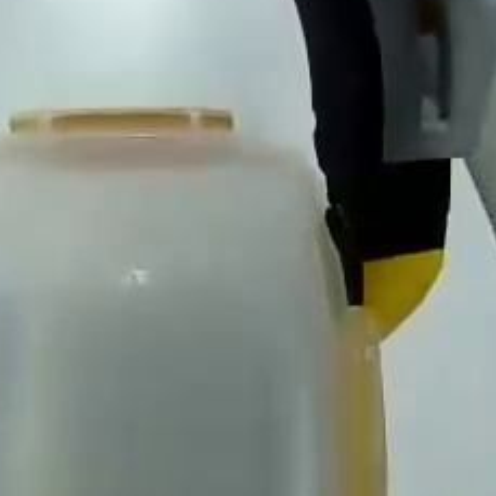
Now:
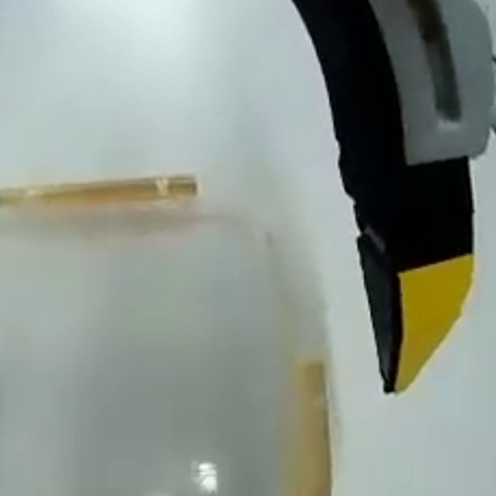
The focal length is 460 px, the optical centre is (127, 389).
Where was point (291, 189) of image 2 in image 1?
hidden
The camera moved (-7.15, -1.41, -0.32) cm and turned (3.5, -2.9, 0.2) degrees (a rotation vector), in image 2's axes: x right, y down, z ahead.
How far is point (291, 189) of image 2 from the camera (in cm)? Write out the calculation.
Same point in image 1: hidden, so can't triangulate
Estimated depth ≈ 21.1 cm
